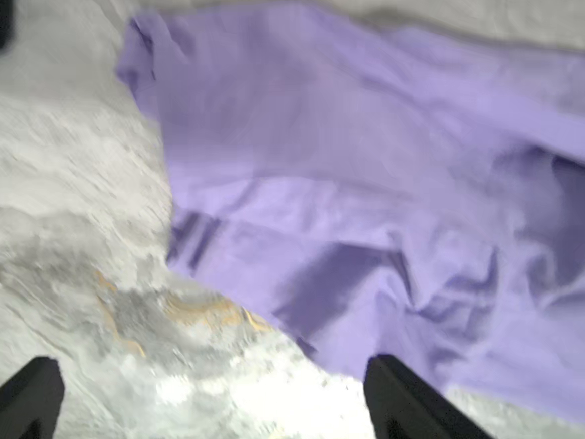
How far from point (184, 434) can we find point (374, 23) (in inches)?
10.95

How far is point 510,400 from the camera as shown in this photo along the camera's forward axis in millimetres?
256

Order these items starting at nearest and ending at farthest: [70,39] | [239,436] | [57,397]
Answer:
[57,397], [70,39], [239,436]

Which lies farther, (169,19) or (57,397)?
(169,19)

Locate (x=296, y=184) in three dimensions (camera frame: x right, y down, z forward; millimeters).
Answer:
(0, -21, 208)

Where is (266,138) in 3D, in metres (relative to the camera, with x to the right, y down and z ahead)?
(-0.018, -0.049, 0.214)

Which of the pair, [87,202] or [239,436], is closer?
[87,202]

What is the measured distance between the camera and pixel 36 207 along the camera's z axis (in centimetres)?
19.5

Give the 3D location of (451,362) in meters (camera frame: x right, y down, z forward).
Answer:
(0.090, 0.078, 0.239)

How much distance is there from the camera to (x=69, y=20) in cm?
18.5

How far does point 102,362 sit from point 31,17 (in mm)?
224

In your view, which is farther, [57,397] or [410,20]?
[410,20]

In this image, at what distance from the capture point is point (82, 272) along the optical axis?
0.20 m

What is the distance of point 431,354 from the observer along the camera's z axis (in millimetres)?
240

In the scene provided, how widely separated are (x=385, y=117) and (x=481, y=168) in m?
0.07

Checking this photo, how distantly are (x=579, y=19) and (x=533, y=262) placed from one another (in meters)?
0.14

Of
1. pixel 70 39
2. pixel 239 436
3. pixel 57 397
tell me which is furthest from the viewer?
pixel 239 436

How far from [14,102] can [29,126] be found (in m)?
0.02

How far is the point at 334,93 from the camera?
0.22 meters

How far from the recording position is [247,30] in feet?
0.67

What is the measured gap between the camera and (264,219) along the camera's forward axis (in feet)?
0.70

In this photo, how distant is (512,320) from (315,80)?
0.585ft

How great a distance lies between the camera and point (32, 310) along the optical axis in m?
0.20
